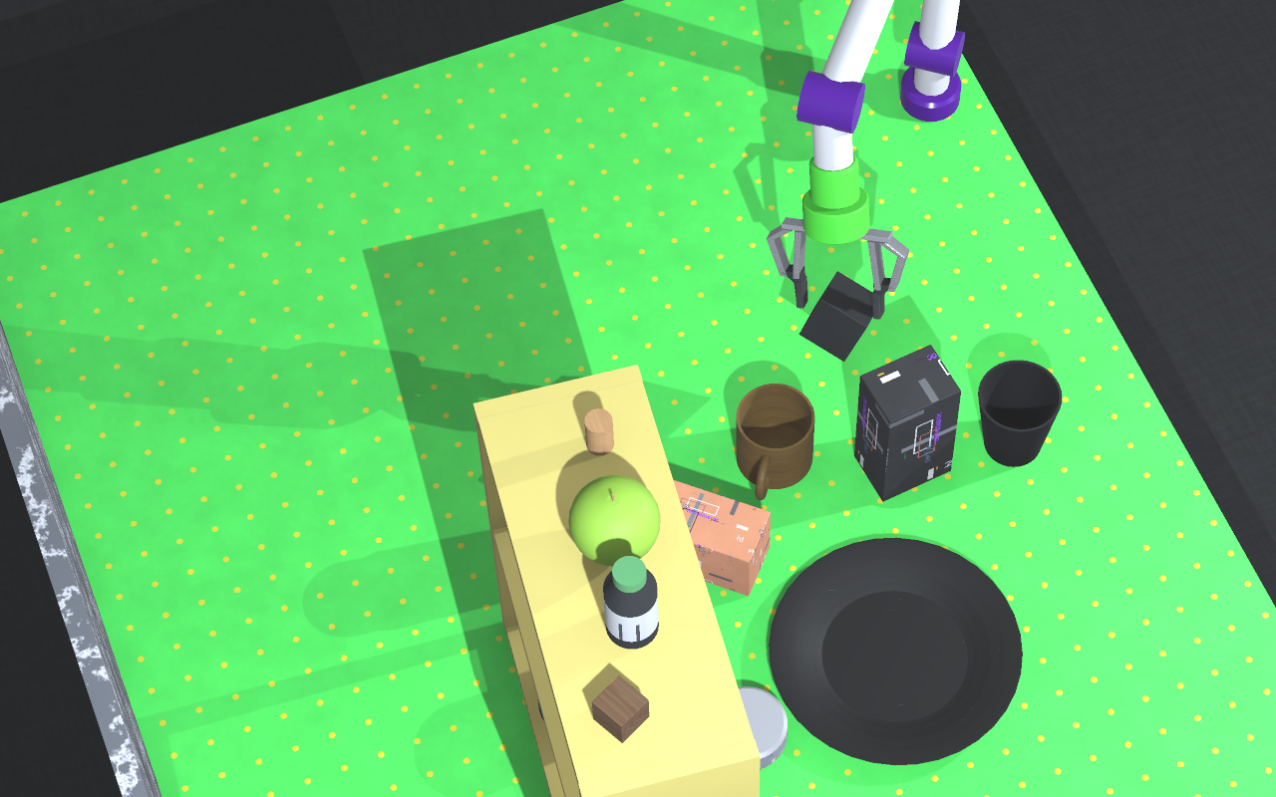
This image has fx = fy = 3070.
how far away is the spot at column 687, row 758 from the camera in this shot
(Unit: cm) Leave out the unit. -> 271
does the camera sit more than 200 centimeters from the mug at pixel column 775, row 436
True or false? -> True
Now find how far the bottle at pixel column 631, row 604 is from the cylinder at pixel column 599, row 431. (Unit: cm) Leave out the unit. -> 20
